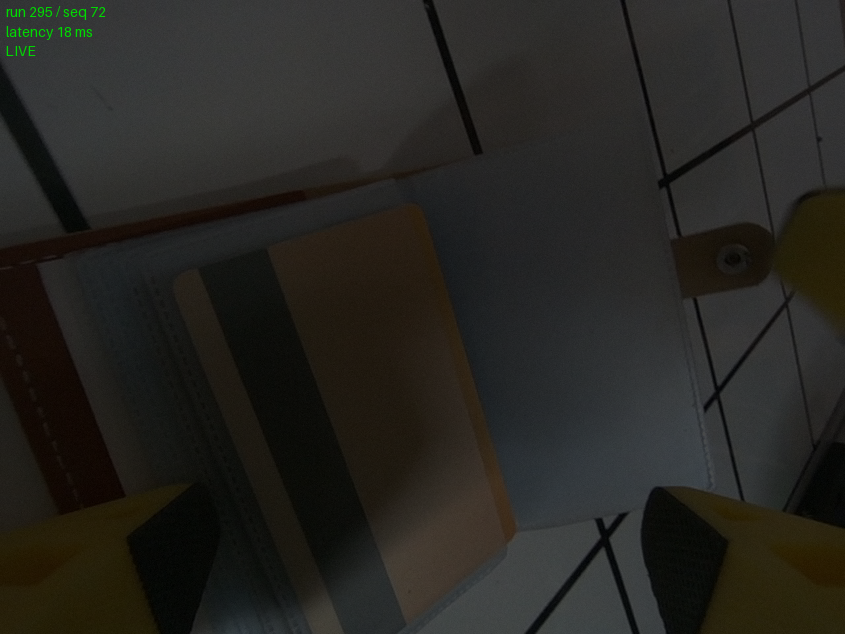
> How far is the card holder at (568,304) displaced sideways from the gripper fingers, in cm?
Right by 3.4 centimetres
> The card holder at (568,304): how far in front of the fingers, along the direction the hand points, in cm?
~4.4 centimetres
